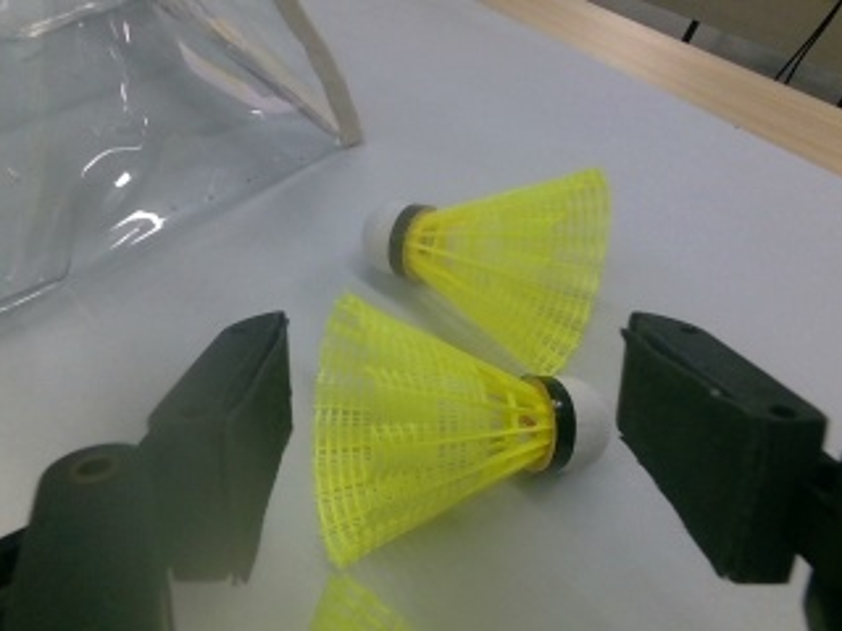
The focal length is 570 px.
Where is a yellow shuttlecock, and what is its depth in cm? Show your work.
Position in the image: (509, 251)
Edges: (482, 200), (510, 353)
Apparent size = sqrt((510 - 482)**2 + (353 - 200)**2) = 156 px
Real size ~ 5.0 cm
Depth = focal length * real size / apparent size = 570 * 5.0 / 156 = 18.3 cm
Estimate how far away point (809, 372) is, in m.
0.19
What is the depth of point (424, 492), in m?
0.15
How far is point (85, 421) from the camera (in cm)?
17.2
